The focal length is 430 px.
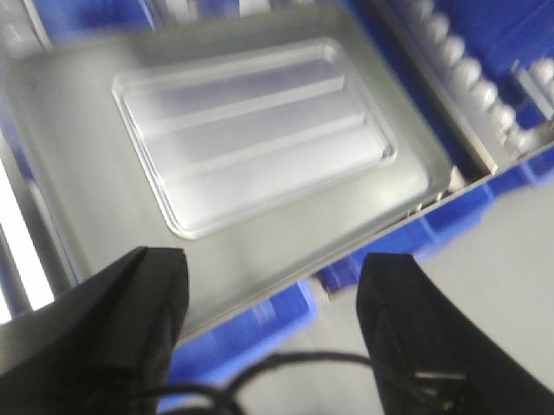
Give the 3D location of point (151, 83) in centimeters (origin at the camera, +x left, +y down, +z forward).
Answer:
(9.9, -9.0, 36.7)

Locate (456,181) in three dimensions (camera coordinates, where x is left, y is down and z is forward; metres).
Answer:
(-0.177, -0.006, 0.400)

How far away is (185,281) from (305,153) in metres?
0.275

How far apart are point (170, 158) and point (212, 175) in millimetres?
36

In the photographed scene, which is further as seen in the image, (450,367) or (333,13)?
(333,13)

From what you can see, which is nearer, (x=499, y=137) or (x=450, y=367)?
(x=450, y=367)

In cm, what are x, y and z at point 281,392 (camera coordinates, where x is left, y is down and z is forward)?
(-3.5, 48.0, 101.1)

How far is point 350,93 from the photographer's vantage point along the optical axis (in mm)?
417

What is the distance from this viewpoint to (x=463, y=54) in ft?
1.586

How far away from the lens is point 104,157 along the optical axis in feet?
1.039

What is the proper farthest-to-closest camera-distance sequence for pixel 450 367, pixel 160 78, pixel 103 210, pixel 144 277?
pixel 160 78 → pixel 103 210 → pixel 144 277 → pixel 450 367

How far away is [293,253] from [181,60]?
20.4 cm

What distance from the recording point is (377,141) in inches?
15.97

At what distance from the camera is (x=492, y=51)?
0.489 metres

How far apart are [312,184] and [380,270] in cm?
26.3

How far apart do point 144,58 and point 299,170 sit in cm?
16.8

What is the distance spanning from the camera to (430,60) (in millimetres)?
474

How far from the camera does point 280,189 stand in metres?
0.355

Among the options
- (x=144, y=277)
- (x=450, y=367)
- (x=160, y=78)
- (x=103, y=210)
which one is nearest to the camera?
(x=450, y=367)

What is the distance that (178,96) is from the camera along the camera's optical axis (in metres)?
0.380

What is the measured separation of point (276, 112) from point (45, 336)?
1.101 ft

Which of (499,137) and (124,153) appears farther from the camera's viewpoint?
(499,137)

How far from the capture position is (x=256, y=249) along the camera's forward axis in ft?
1.096
